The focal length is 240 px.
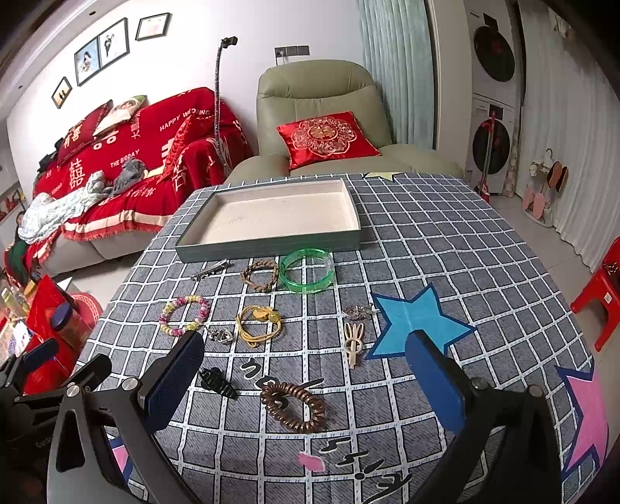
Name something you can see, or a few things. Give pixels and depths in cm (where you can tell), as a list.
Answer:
- brown spiral hair tie (293, 406)
- tray (267, 244): 33.7 cm

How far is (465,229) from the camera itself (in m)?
0.36

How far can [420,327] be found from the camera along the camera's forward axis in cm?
23.4

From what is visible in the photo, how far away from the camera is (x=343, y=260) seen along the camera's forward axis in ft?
1.08

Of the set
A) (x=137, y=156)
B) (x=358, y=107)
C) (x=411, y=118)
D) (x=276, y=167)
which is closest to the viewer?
(x=276, y=167)

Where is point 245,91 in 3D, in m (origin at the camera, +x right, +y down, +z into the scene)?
(-0.430, -1.275, 1.381)

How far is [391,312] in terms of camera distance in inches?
10.05

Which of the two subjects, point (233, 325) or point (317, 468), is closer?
point (317, 468)

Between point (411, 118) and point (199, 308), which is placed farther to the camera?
point (411, 118)

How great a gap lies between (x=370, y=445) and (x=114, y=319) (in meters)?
0.38

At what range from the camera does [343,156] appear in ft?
3.11

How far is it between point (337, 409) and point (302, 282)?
165 mm

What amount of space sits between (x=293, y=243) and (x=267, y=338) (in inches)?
5.67

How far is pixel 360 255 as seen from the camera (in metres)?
0.34

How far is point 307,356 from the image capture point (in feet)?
0.74

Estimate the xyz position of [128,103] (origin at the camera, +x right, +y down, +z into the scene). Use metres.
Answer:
(-1.340, -1.236, 1.132)

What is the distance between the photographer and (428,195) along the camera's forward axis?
467 mm

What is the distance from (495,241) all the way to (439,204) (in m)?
0.15
